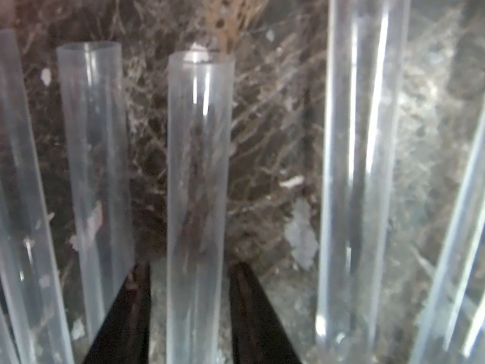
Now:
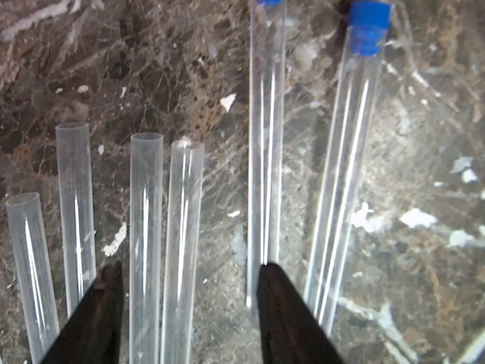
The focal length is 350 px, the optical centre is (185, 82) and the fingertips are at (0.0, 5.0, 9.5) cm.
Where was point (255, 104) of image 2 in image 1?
out of view
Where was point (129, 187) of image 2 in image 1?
[102, 141]
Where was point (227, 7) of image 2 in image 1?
out of view
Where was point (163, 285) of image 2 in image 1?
[166, 295]
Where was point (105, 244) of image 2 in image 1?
[72, 233]
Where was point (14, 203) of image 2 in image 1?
out of view
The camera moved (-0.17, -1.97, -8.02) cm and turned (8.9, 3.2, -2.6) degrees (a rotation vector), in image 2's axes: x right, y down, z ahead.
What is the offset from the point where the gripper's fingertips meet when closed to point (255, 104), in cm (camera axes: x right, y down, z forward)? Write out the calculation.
In image 1: out of view, so can't triangulate
Depth by eye ≈ 16.3 cm
Right of the camera = (x - centre x) · depth / focal length = (255 - 185) · 16.3 / 350 = 3.3 cm
Down from the camera = (y - centre y) · depth / focal length = (104 - 82) · 16.3 / 350 = 1.0 cm
From the fingertips = (right, down, depth) - fingertips = (3.3, 1.0, 16.3) - (0.0, 5.0, 9.5) = (3.3, -4.0, 6.8) cm
If I closed now, would that point be between the fingertips? no
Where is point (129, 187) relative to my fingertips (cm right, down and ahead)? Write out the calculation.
In image 1: (102, 141)
Lens distortion: small
Without the rotation = (102, 141) rotated by (-8.9, -3.2, 2.6) degrees = (73, 196)
Shift in x = 73 - 129 = -56 px
Pixels from centre = 73 - 185 = -112 px
Depth = (focal length · move right - pixels from centre · move ahead) / shift = (350 · (-0.17) - (-112) · (-8.02)) / (-56) = (-59.5 - 898.24) / (-56) = -957.74 / (-56) = 17.1 cm
Right of the camera ≈ -2.7 cm
Down from the camera ≈ 4.8 cm
From the fingertips = (right, down, depth) - fingertips = (-2.7, 4.8, 17.1) - (0.0, 5.0, 9.5) = (-2.7, -0.2, 7.6) cm
If I closed now, would that point be between the fingertips? no
